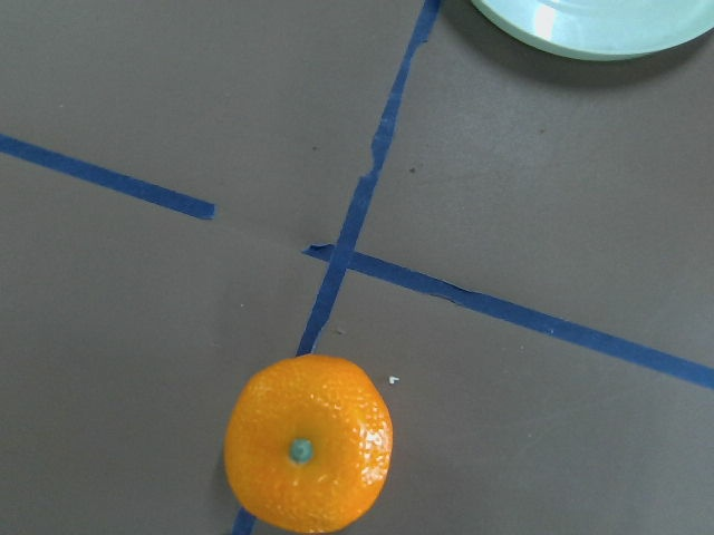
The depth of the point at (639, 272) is 26.5 cm.
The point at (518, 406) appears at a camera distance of 25.5 cm.
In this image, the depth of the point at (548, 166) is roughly 27.7 cm.
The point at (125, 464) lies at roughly 25.3 cm from the camera.
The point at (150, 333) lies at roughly 26.4 cm from the camera.
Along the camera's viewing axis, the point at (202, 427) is 25.5 cm out.
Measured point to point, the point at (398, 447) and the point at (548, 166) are 16.6 cm apart.
